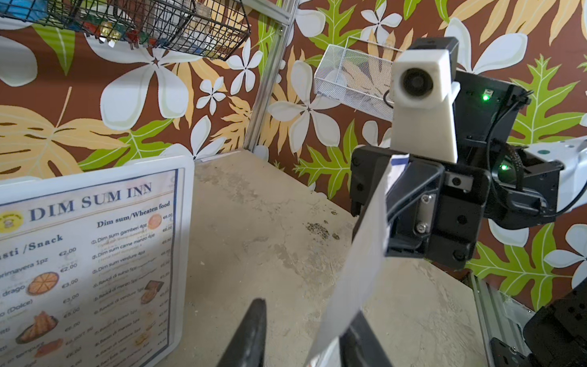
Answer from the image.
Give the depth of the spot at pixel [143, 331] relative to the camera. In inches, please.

~11 inches

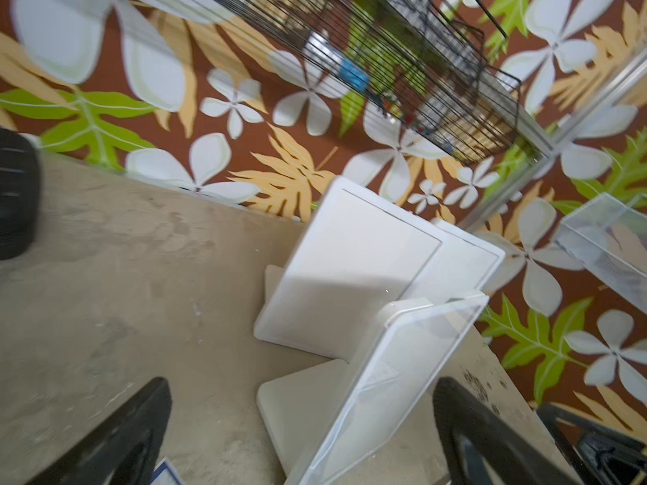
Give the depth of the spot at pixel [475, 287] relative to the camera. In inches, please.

~18 inches

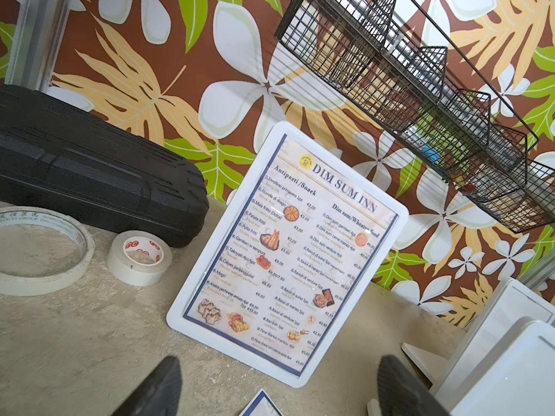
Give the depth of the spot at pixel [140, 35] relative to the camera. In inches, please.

~18 inches

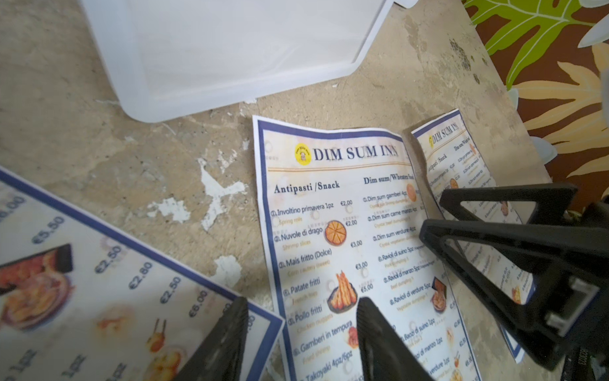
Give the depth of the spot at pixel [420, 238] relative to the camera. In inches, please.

~6 inches

